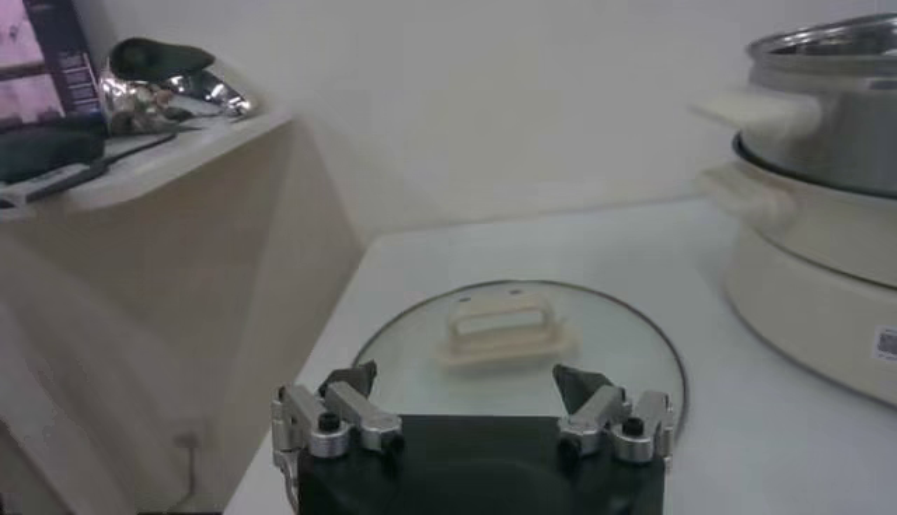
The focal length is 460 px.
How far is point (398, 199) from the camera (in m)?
0.671
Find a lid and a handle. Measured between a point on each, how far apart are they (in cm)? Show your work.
Lid: pixel (466, 353), depth ≈ 37.1 cm
Handle: pixel (749, 199), depth ≈ 31.5 cm
Difference across the image ≈ 22.6 cm
Depth difference = 37.1 - 31.5 = 5.6 cm
Distance = √(difference across the image² + depth difference²) = √(22.6² + 5.6²) = 23.3 cm
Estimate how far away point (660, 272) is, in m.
0.485
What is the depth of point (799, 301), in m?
0.321
